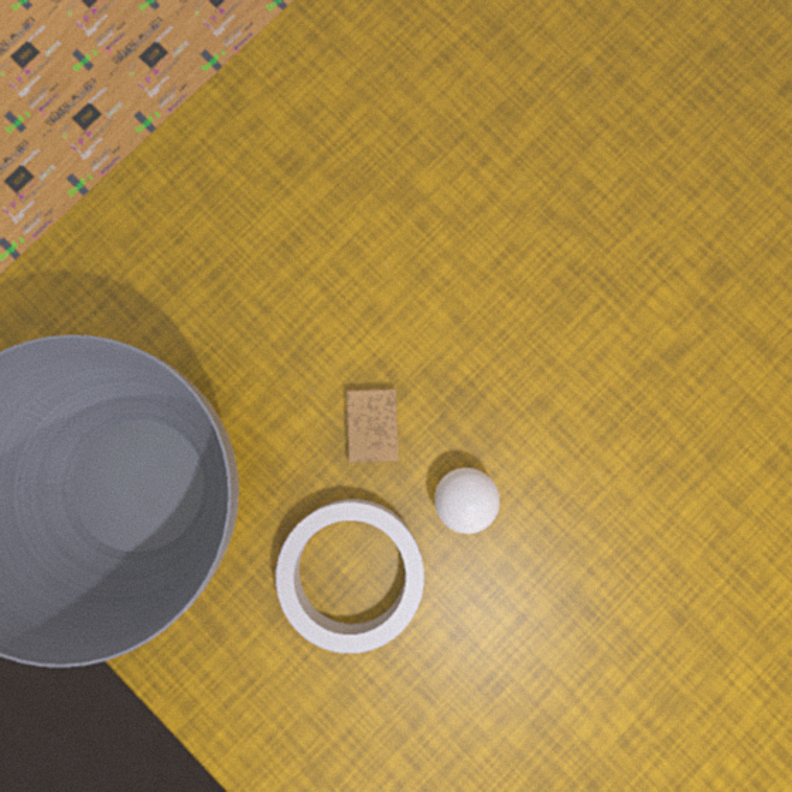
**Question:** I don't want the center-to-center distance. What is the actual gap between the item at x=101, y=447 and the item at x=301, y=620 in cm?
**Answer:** Approximately 4.0 centimetres

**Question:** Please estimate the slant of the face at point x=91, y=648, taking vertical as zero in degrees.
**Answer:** Approximately 8 deg

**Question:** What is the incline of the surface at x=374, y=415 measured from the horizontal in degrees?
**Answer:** Approximately 0 deg

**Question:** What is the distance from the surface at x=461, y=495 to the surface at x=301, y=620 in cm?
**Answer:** Approximately 13.6 centimetres

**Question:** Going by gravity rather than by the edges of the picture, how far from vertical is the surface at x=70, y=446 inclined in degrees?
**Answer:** Approximately 44 deg

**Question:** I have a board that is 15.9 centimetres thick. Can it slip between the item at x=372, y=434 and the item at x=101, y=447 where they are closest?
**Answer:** No

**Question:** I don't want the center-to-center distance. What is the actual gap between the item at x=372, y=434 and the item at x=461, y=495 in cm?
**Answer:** Approximately 3.3 centimetres

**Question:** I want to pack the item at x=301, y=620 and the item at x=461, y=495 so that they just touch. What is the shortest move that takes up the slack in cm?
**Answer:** Approximately 2.3 centimetres

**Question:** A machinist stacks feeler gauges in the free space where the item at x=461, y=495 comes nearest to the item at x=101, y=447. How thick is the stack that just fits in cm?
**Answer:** Approximately 12.9 centimetres

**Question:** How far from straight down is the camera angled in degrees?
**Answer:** Approximately 4 deg

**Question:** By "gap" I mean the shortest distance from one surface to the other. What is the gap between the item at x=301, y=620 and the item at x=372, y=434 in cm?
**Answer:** Approximately 2.7 centimetres

